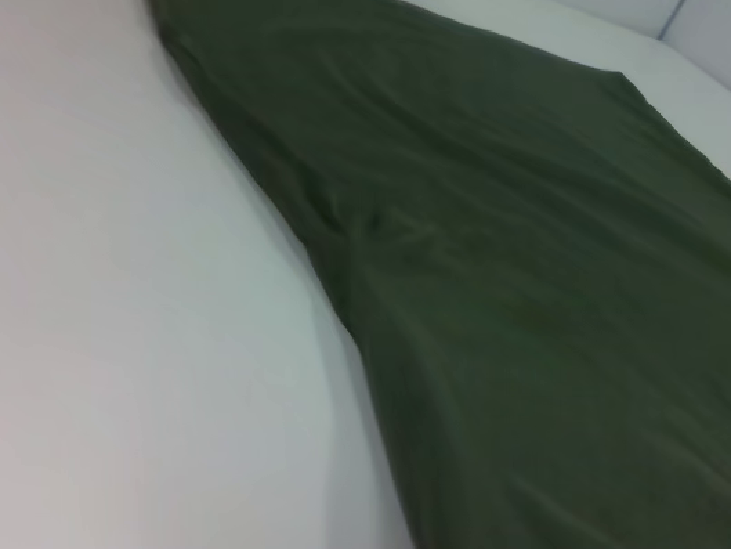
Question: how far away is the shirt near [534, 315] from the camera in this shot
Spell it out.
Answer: three hundred eighty millimetres

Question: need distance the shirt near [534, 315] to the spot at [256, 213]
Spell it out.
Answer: one hundred thirty-three millimetres

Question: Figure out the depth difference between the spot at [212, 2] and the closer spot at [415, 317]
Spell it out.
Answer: two hundred four millimetres

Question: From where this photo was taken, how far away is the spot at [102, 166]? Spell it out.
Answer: three hundred thirty-four millimetres

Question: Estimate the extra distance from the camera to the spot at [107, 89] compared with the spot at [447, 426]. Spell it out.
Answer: one hundred six millimetres

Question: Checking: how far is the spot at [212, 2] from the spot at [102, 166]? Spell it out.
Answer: two hundred forty-four millimetres

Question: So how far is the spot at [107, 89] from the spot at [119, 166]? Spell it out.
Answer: sixty-eight millimetres

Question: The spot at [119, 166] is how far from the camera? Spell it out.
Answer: three hundred forty millimetres

